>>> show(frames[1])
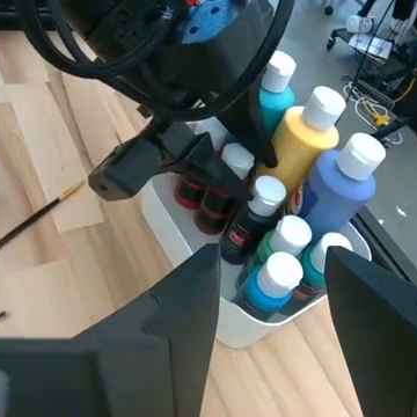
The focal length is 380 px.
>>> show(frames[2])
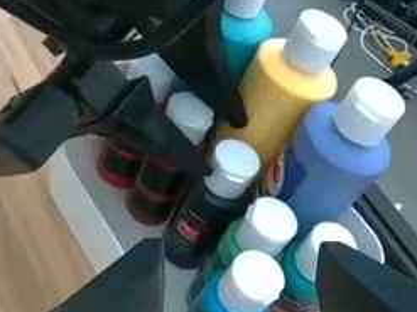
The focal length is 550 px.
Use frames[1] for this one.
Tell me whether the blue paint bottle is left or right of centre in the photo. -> Right
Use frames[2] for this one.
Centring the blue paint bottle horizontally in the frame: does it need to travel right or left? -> Left
